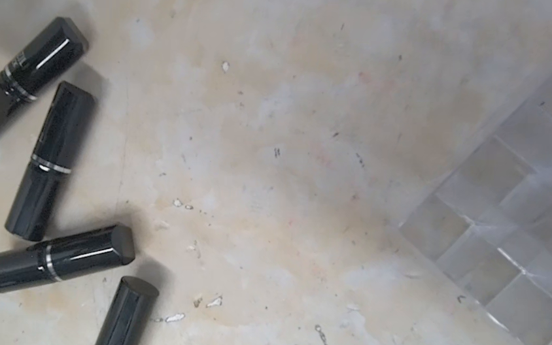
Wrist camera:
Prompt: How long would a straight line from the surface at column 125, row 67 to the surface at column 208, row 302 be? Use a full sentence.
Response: A string stretched from the surface at column 125, row 67 to the surface at column 208, row 302 would measure 4.5 in.

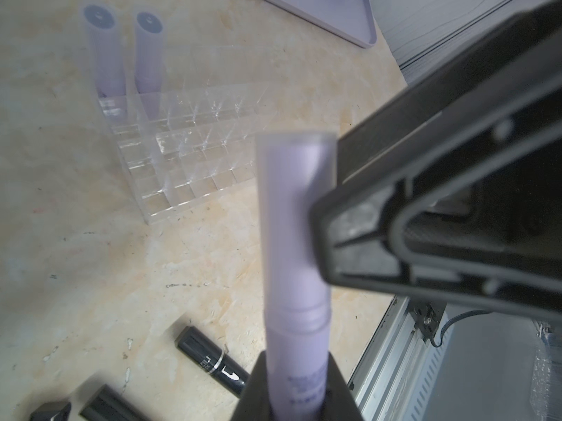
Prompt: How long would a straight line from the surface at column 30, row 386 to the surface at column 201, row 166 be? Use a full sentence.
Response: A string stretched from the surface at column 30, row 386 to the surface at column 201, row 166 would measure 7.6 in.

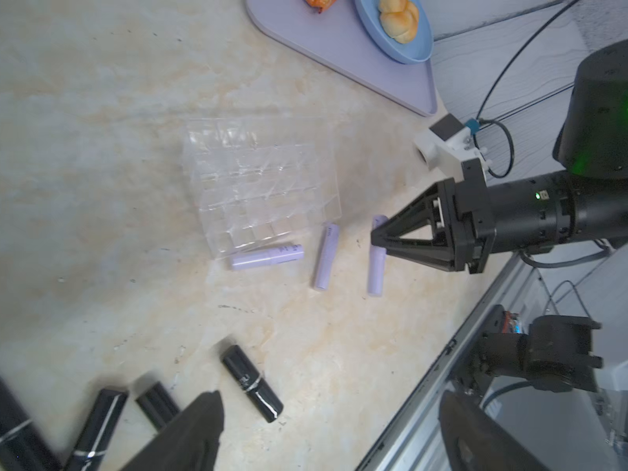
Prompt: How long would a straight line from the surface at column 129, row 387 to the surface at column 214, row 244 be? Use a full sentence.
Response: A string stretched from the surface at column 129, row 387 to the surface at column 214, row 244 would measure 5.1 in.

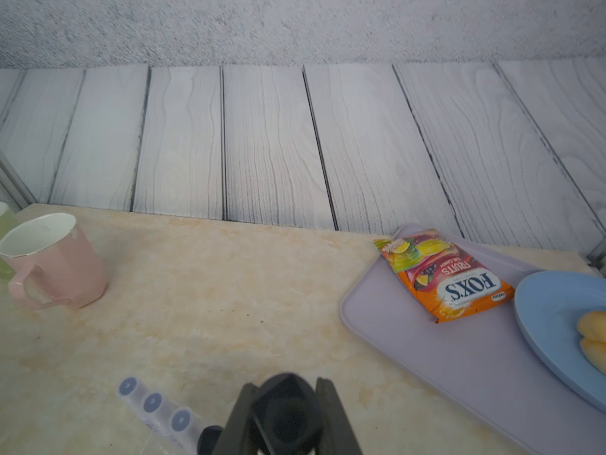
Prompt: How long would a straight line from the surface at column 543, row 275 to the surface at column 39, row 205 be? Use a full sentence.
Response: A string stretched from the surface at column 543, row 275 to the surface at column 39, row 205 would measure 36.1 in.

